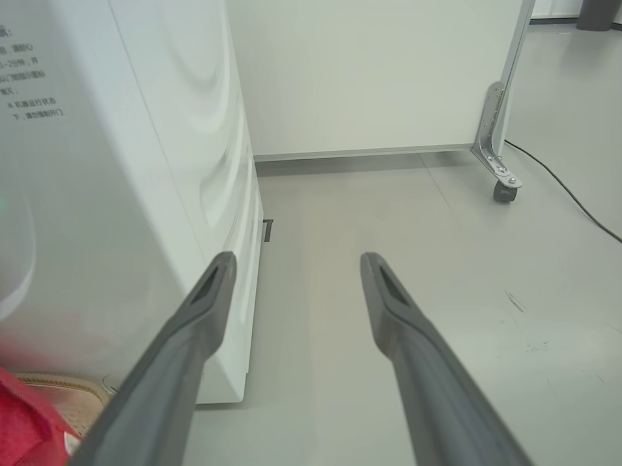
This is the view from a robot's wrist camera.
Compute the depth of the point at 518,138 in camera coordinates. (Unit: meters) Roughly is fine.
approx. 0.99 m
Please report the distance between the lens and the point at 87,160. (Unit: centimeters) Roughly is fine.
approx. 17 cm
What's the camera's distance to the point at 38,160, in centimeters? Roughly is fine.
approx. 16 cm
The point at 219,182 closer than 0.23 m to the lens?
no
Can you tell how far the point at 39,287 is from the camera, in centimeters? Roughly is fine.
approx. 23 cm
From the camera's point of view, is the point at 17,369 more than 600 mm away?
no
